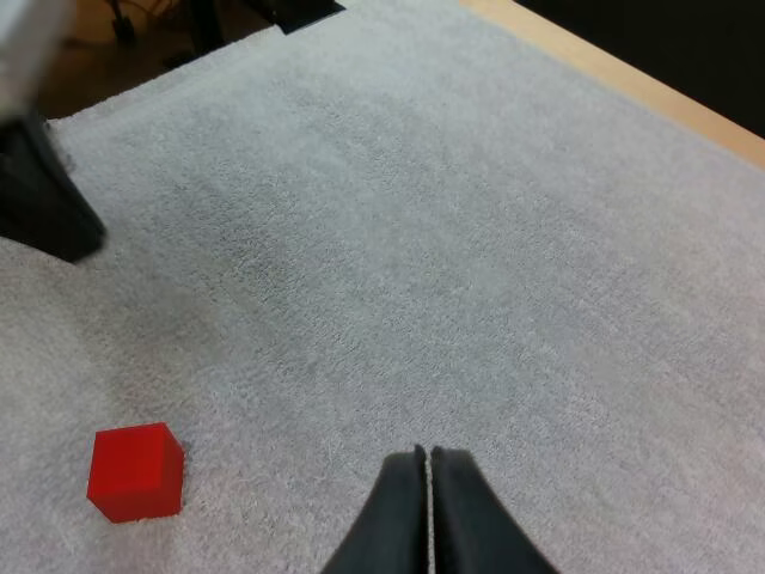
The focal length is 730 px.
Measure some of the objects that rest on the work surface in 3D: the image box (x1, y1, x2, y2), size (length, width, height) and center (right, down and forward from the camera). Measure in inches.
1. red cube: [87, 422, 184, 523], [1.7, 1.6, 1.6], [-5.4, 4.3, 16.4] in

